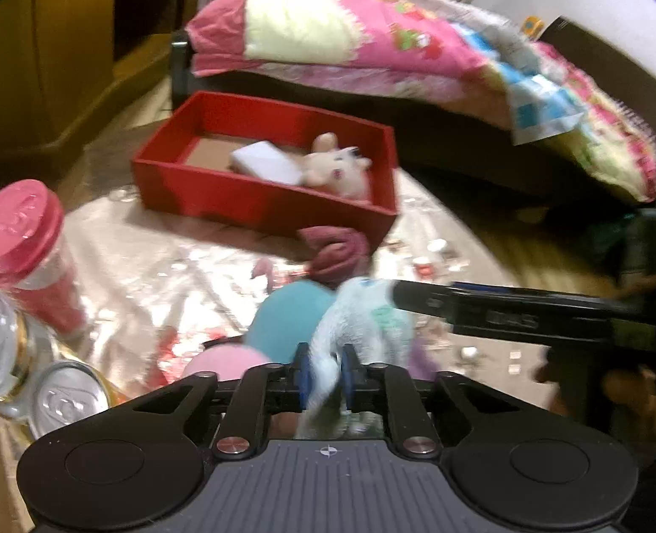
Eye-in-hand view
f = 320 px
> Report the depth value at point 332,355. Reply in plain English.
The distance between the camera and point 332,355 comes out to 4.9 inches.
> Report the depth value at point 228,497. Reply in plain English.
The distance between the camera and point 228,497 comes out to 1.7 inches.
> Report the depth value at point 227,283. Reply in plain English.
The distance between the camera and point 227,283 comes out to 11.4 inches.
> Report the depth value at point 328,145. Reply in plain English.
The distance between the camera and point 328,145 comes out to 14.9 inches.
> Report the depth value at point 395,262. Reply in plain English.
The distance between the camera and point 395,262 comes out to 14.1 inches.
> Report the depth value at point 108,359. Reply in plain English.
The distance between the camera and point 108,359 comes out to 8.4 inches.
